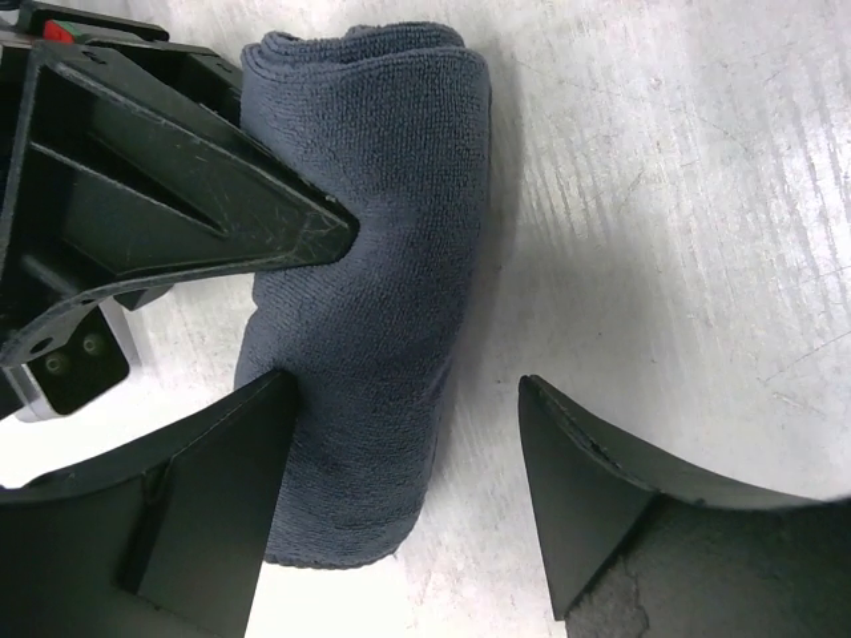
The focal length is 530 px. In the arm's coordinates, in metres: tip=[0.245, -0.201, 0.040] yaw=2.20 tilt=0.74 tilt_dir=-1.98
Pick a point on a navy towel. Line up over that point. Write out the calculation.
Navy towel: at (386, 306)
Where the gripper would land: (405, 385)
Offset right in the picture ≈ 0.000 m
Offset up in the picture ≈ 0.024 m
Picture right, in the arm's axes = (cos(yaw), sin(yaw)) = (cos(2.20), sin(2.20)) = (-0.589, 0.808)
Picture up, in the arm's axes = (-sin(yaw), cos(yaw)) = (-0.808, -0.589)
Move = offset right * picture right + offset up * picture up = 0.000 * (-0.589, 0.808) + 0.024 * (-0.808, -0.589) = (-0.019, -0.014) m
New position = tip + move = (0.245, -0.201) + (-0.019, -0.014) = (0.226, -0.215) m
Length of the move = sqrt((-0.019)^2 + (-0.014)^2) = 0.024 m
Lined up before moving (within 0.02 m)? 0.024 >= 0.02, so no
